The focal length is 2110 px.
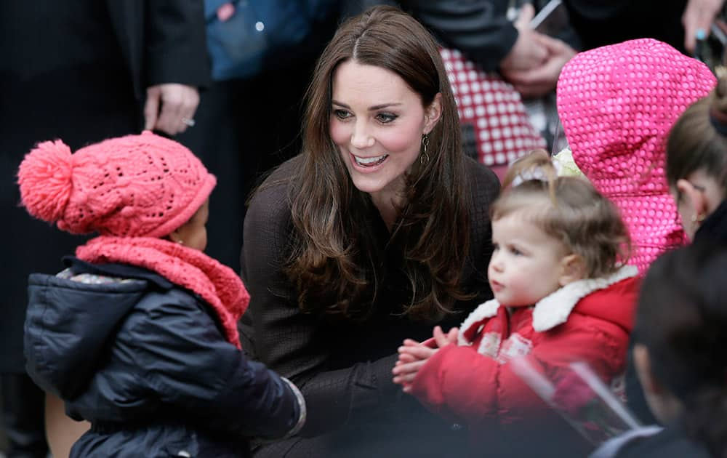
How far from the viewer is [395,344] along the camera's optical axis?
5301 millimetres

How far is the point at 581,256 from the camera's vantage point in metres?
3.71

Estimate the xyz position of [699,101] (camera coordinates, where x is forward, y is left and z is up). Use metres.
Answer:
(3.80, -0.60, 0.23)

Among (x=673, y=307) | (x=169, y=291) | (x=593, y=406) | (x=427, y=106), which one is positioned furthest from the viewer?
(x=427, y=106)

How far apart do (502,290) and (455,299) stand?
1416 millimetres

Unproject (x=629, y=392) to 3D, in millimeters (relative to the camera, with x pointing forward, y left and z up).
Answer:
(3369, -425, -260)

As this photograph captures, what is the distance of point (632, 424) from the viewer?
330 centimetres

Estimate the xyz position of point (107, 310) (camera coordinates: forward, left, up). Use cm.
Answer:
(415, 50, -16)

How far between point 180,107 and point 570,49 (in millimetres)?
1437

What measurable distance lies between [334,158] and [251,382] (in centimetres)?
95

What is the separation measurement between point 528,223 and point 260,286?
1514 mm

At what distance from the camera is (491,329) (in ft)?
13.0

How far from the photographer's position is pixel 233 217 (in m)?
7.35

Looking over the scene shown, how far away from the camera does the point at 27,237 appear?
19.6 ft

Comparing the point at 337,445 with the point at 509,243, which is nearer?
the point at 509,243

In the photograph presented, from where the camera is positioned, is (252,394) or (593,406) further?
(252,394)

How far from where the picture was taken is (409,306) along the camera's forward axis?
17.0 feet

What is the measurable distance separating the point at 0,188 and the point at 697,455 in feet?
11.2

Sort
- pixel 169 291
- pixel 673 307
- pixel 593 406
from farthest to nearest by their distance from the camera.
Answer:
pixel 169 291, pixel 593 406, pixel 673 307

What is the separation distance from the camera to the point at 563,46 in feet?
22.4

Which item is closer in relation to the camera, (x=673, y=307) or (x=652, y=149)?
(x=673, y=307)

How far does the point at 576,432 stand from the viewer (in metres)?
3.52

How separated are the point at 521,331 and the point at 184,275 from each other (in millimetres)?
786
